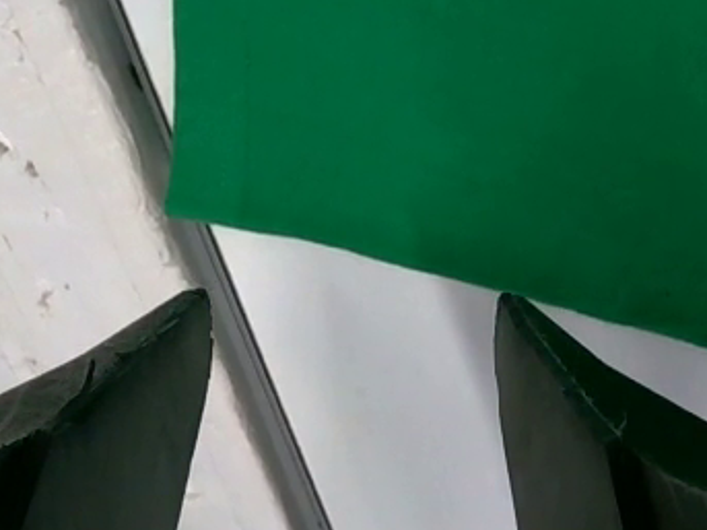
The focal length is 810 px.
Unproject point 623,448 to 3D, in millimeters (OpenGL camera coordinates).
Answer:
(26, -18, -79)

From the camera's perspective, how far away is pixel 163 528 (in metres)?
0.122

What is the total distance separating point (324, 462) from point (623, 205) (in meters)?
0.139

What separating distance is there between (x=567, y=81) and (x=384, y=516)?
0.166 meters

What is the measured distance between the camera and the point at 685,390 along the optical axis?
0.213 meters

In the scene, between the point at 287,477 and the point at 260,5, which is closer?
the point at 260,5

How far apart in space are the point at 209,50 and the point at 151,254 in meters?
0.071

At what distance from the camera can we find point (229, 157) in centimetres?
21.8

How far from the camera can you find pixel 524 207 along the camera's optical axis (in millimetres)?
198

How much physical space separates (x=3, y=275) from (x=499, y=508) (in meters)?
0.180

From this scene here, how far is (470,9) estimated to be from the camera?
177mm

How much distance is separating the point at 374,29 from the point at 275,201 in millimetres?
57

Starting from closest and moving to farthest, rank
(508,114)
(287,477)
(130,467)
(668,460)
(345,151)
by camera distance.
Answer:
(668,460), (130,467), (508,114), (345,151), (287,477)

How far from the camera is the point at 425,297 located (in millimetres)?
225

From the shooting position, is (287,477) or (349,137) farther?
(287,477)

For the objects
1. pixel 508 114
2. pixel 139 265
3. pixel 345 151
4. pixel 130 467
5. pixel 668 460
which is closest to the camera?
pixel 668 460

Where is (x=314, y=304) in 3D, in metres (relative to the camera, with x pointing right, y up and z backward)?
(-0.011, -0.011, -0.240)

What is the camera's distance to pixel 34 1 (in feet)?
0.697

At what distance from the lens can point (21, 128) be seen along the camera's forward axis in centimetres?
23.7

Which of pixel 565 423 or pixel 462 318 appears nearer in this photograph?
pixel 565 423

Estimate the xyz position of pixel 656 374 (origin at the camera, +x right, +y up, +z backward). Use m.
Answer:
(0.080, -0.029, -0.213)

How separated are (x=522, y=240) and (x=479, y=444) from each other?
7.4 cm

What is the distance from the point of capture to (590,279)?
0.664ft
